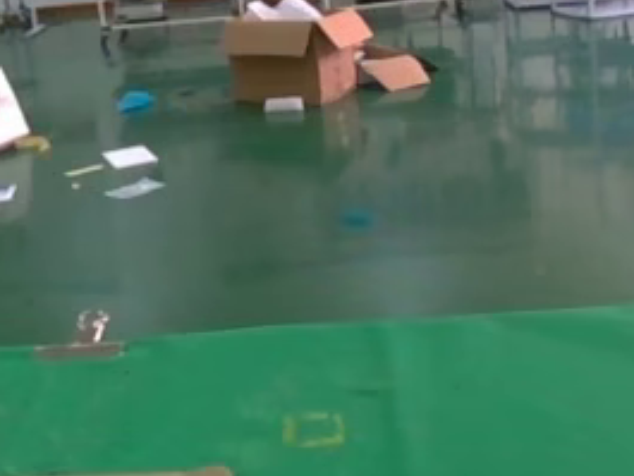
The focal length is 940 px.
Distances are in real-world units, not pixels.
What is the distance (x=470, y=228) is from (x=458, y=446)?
7.858 ft

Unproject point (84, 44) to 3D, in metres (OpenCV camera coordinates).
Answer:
(-1.556, -1.303, 6.197)

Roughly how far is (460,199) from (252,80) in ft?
4.716

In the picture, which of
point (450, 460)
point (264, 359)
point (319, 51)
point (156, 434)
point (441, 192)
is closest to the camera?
point (450, 460)

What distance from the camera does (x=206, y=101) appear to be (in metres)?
4.672

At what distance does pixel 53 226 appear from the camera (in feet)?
10.508

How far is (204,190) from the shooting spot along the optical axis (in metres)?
3.450

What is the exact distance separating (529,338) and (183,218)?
255.5 cm

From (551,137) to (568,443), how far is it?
329.5 cm

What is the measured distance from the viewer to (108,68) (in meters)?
5.524

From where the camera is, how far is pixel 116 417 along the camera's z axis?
66.9 centimetres

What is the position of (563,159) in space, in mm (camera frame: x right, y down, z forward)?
(920, -298, 3501)

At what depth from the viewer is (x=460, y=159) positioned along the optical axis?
3578 mm

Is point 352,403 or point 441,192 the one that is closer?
point 352,403

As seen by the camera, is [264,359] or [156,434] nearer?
[156,434]

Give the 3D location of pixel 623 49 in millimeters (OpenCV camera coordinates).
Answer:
(1696, -1049, 5138)

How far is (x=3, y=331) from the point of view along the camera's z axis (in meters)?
2.520

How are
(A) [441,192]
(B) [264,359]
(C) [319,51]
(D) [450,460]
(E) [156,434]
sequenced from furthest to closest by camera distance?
(C) [319,51] → (A) [441,192] → (B) [264,359] → (E) [156,434] → (D) [450,460]

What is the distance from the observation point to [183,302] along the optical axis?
2.625 metres

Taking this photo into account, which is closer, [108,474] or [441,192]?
[108,474]

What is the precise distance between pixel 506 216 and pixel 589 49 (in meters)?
2.540

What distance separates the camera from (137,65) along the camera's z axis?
18.236ft
